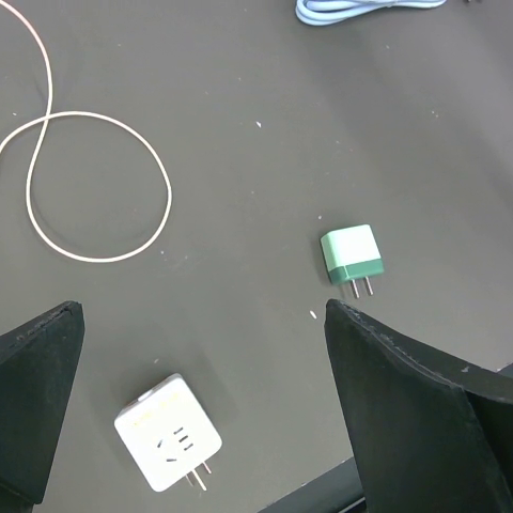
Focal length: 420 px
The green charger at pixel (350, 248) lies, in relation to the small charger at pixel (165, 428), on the right side of it in the image.
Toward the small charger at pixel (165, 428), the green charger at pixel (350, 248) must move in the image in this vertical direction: down.
